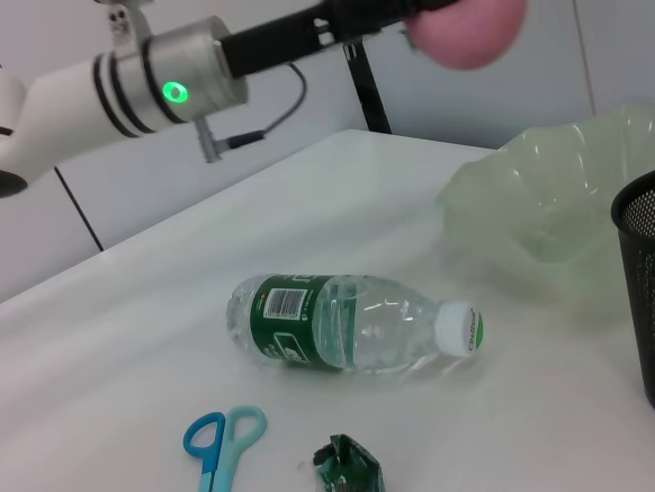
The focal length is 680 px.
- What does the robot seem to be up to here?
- A robot arm seems to be moving a round pink object above the table, perhaps to put it in a container.
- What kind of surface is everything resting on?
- A plain white tabletop
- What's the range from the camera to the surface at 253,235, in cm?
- 71.3 cm
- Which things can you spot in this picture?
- There's a robot arm, a round pink object, a clear plastic bottle with a green label, blue-handled scissors, a crumpled dark green item, a pale green wavy-edged bowl and a black mesh container.
